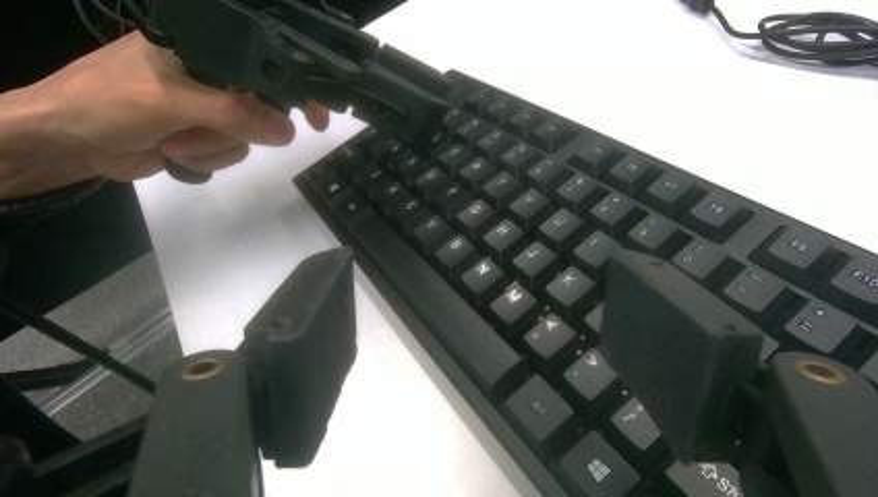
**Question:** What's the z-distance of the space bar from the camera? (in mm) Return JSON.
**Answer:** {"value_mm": 155}

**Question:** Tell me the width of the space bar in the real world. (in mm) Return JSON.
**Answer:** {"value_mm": 16}

